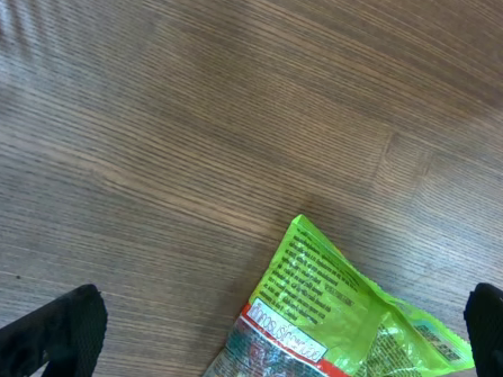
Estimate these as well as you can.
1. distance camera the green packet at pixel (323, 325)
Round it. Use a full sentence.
The green packet at pixel (323, 325) has a depth from the camera of 8 inches.
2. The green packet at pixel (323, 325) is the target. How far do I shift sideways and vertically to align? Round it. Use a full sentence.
Getting the TCP in line with the green packet at pixel (323, 325) takes 1 inch to the right and 4 inches down.
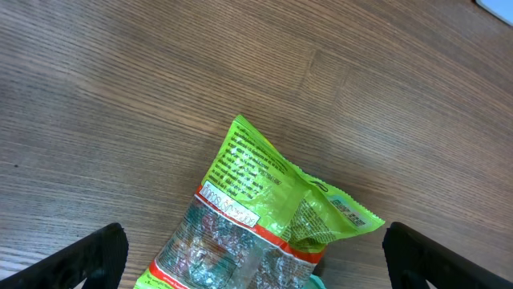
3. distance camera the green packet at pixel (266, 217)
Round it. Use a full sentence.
The green packet at pixel (266, 217) has a depth from the camera of 7 inches.
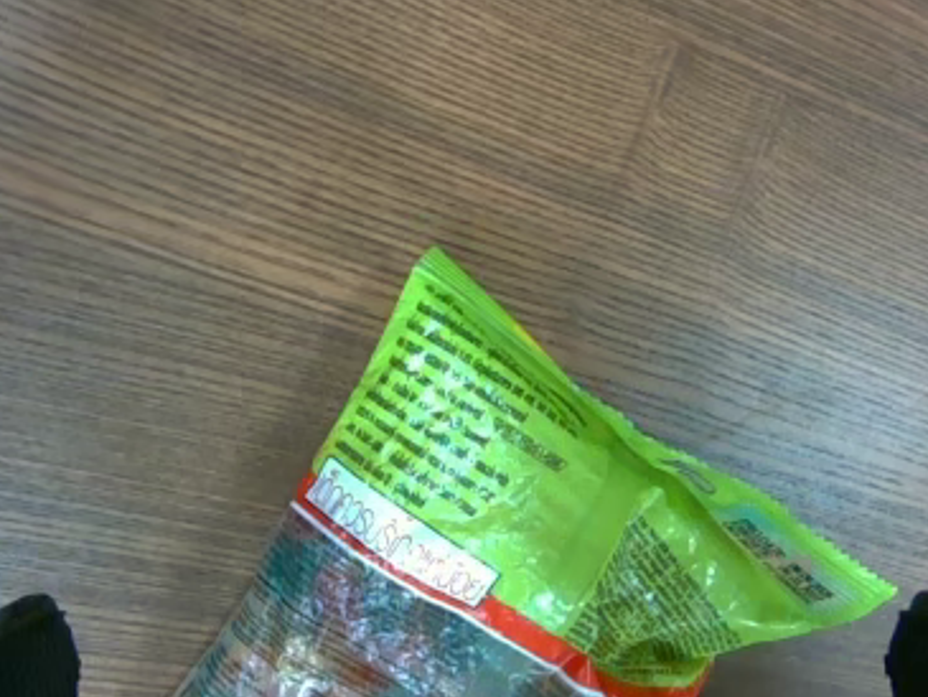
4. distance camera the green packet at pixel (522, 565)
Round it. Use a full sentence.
The green packet at pixel (522, 565) has a depth from the camera of 7 inches.
